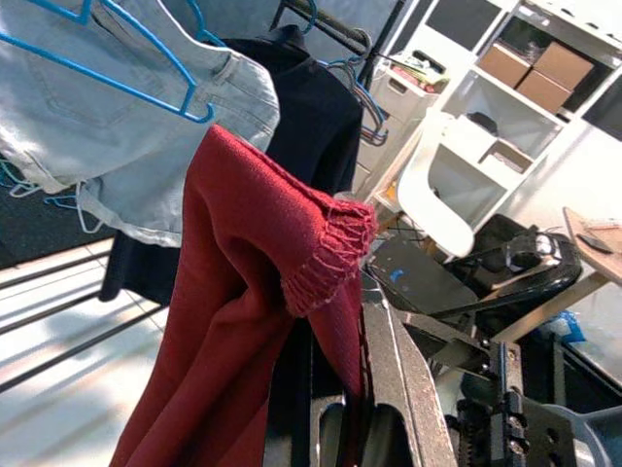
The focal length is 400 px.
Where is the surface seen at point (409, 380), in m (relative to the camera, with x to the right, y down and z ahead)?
(0.016, 0.026, 0.067)

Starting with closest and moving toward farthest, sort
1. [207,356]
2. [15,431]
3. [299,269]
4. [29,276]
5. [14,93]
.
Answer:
[299,269] < [207,356] < [14,93] < [15,431] < [29,276]

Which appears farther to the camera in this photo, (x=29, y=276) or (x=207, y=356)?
(x=29, y=276)

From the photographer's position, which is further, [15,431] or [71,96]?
[15,431]

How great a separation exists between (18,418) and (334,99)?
2.848ft

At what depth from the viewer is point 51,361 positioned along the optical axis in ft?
2.642

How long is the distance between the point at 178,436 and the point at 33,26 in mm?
456

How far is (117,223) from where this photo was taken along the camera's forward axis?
51.0 centimetres

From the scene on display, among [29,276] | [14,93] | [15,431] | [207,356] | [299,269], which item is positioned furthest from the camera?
[29,276]

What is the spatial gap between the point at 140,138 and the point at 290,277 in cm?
47.3

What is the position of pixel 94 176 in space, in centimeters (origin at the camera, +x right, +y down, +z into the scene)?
(-26.5, -6.6, 47.0)

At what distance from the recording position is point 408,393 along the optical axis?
0.214 ft

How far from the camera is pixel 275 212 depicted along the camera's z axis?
0.068 metres

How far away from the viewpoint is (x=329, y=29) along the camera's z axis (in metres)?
0.813

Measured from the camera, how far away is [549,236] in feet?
3.455

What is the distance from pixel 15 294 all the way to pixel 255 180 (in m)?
1.129

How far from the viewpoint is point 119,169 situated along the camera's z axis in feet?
1.623

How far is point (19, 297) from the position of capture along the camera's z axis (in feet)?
3.061

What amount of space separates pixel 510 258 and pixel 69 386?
1132 millimetres

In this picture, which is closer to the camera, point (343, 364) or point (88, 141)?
point (343, 364)

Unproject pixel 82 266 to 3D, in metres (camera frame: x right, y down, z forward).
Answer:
(-0.652, 0.099, 1.095)

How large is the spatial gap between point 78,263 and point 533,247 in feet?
4.081

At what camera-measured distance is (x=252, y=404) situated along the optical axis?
93 mm
